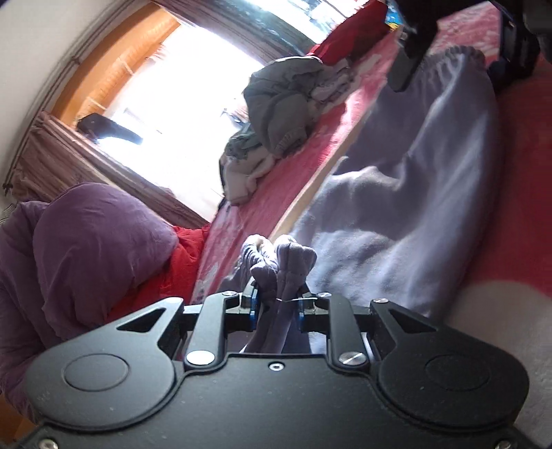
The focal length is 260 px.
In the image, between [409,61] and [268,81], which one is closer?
[409,61]

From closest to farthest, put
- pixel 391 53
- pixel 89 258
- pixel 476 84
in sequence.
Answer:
pixel 476 84 < pixel 391 53 < pixel 89 258

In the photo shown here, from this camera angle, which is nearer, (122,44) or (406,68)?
(406,68)

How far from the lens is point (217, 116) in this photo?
3.184 m

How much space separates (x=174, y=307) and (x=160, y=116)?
3.657 m

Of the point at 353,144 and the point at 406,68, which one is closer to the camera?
the point at 406,68

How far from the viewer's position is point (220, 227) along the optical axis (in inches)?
27.68

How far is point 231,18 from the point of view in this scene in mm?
1699

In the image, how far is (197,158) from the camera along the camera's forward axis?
3.265 meters

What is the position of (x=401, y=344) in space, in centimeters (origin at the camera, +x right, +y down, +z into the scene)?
(3.5, 3.5, 6.2)

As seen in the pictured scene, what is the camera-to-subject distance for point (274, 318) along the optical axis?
12.3cm

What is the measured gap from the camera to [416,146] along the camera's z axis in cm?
15.4

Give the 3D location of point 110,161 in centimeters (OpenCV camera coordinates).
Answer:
(-139.1, -51.0, 177.0)

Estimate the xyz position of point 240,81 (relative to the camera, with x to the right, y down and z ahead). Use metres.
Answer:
(-0.496, -1.896, 3.057)

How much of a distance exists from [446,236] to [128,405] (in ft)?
0.436

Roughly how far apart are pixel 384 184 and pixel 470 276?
94mm

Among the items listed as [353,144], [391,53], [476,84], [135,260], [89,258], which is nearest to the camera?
[476,84]

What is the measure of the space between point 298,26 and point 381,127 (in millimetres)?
1947

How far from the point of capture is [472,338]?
2.22 inches

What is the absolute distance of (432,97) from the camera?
5.98 inches

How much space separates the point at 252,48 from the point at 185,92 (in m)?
1.581

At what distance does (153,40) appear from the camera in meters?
2.521

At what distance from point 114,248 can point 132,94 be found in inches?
131.63
